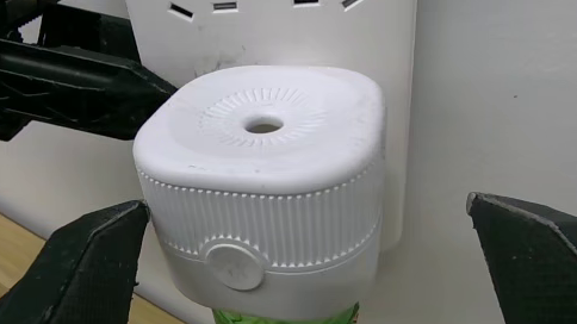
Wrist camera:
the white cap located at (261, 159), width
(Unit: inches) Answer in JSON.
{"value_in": 2.0}

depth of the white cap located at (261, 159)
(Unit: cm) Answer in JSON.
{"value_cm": 9.2}

